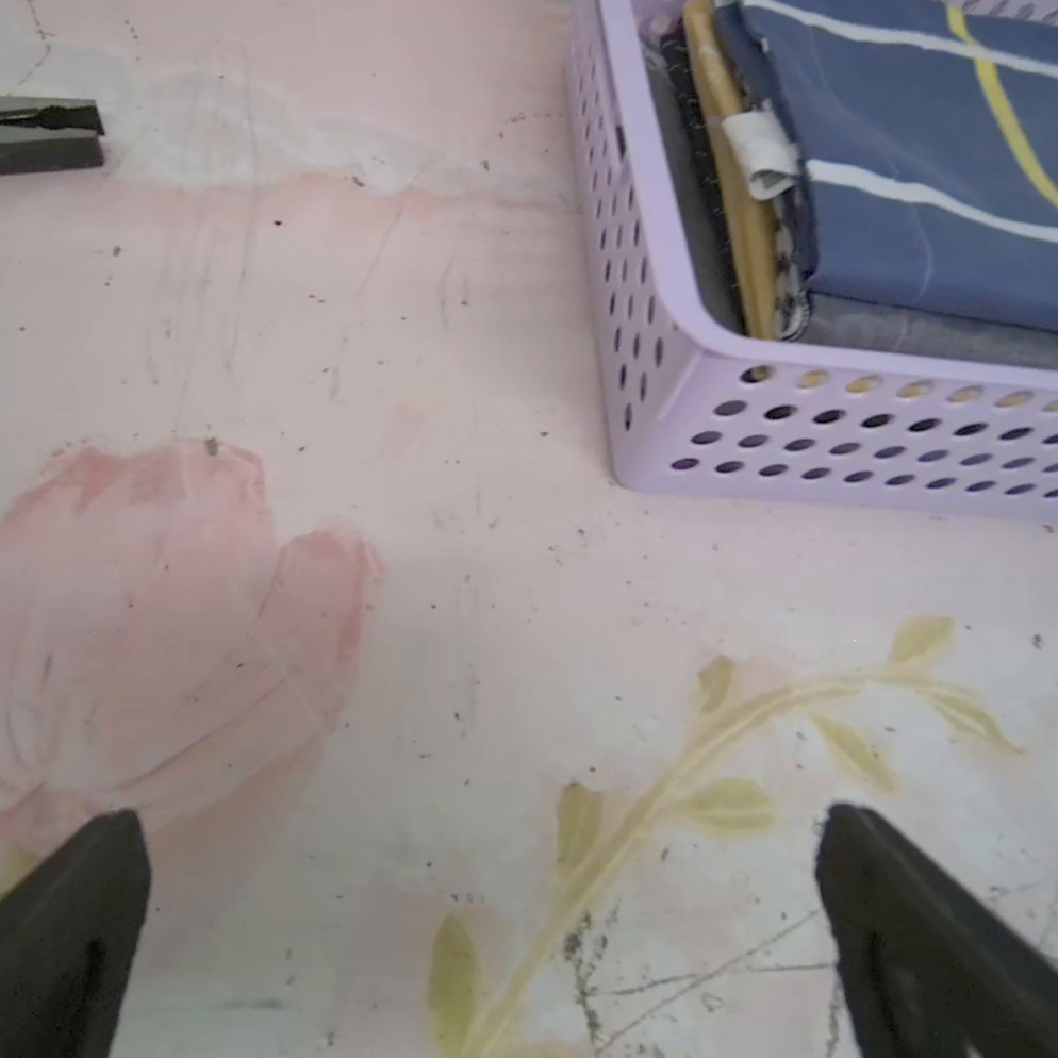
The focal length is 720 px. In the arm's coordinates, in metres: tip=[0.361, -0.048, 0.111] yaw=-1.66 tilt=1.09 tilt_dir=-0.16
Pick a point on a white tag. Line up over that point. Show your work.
White tag: pixel (762, 152)
Spot straight below the gripper: (433, 917)
Gap right in the image ≈ 0.092 m
Gap up in the image ≈ 0.191 m
Image right, in the arm's axes = (cos(yaw), sin(yaw)) = (cos(-1.66), sin(-1.66)) = (-0.089, -0.996)
Image up, in the arm's axes = (-sin(yaw), cos(yaw)) = (0.996, -0.089)
Move = gap right × image right + gap up × image up = 0.092 × (-0.089, -0.996) + 0.191 × (0.996, -0.089) = (0.182, -0.109) m
Goal = tip + move = (0.361, -0.048) + (0.182, -0.109) = (0.543, -0.157) m
Length of the move = √(0.182² + (-0.109)²) = 0.212 m
Lined up already (within 0.02 m)? 0.212 ≥ 0.02, so no
